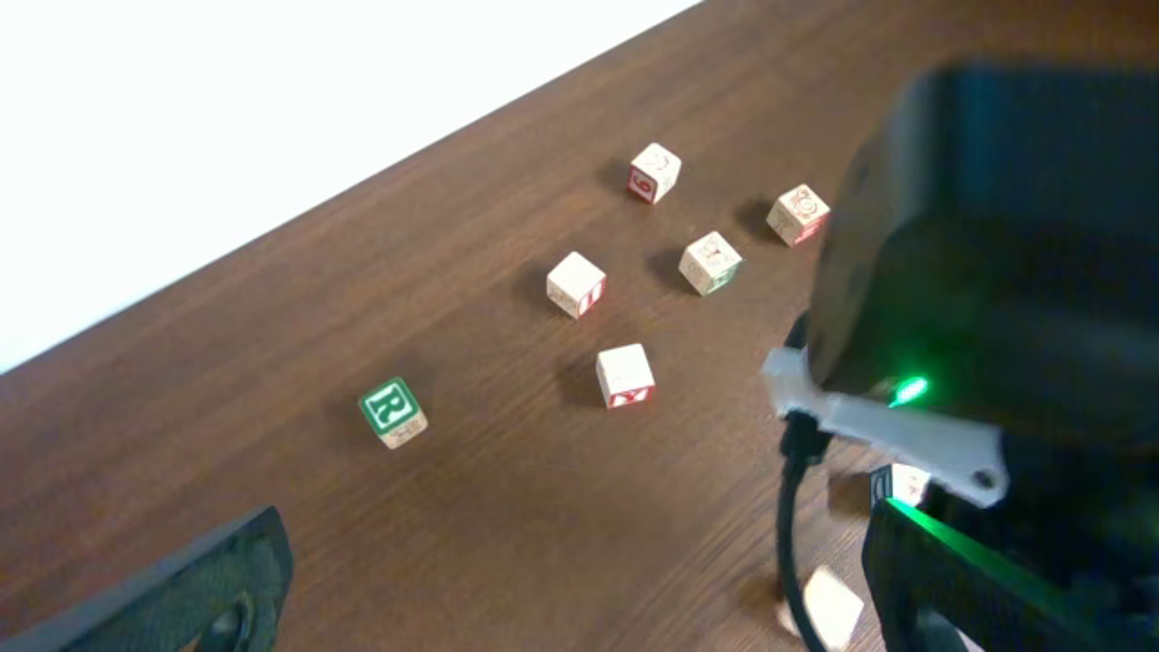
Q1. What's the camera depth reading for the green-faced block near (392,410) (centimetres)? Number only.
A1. 37.1

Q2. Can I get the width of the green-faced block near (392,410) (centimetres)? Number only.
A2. 3.1

